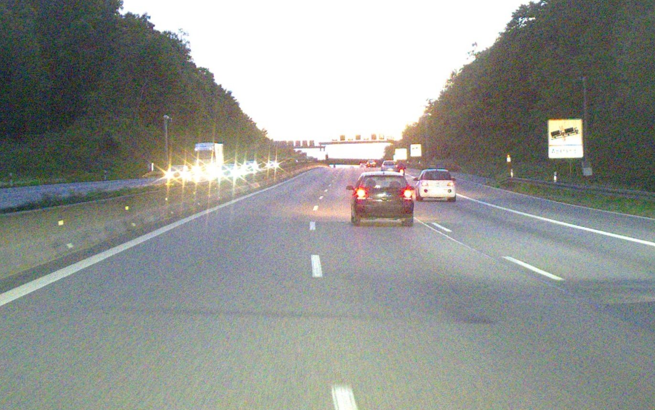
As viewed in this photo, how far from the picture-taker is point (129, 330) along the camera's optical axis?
15.4 m

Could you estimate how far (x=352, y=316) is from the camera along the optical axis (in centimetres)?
1721

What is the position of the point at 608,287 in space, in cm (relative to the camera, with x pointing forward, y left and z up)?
(2190, -376, -110)

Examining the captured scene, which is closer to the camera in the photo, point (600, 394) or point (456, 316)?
point (600, 394)

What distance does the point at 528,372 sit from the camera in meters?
12.7

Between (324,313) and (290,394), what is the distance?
245 inches

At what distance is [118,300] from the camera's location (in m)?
19.0

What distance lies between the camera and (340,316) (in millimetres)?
17193

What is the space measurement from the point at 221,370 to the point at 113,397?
1.66 metres

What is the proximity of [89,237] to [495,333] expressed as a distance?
15316 mm

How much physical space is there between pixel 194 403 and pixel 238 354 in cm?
283

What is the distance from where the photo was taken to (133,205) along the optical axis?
1475 inches

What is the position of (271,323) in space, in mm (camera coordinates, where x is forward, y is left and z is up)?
(16346, 553, -1168)

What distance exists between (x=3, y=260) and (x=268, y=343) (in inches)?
320

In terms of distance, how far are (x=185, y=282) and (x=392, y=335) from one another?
692 cm

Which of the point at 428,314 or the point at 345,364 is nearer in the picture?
the point at 345,364

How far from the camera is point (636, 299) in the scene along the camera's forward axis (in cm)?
1986

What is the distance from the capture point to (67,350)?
13619mm

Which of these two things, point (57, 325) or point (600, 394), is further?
point (57, 325)

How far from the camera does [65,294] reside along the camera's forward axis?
1960cm

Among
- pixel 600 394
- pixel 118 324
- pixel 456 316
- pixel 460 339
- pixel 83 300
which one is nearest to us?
pixel 600 394

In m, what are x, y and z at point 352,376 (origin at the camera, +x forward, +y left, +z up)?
(12.23, -0.19, -1.27)

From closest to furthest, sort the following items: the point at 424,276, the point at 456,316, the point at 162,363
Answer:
1. the point at 162,363
2. the point at 456,316
3. the point at 424,276
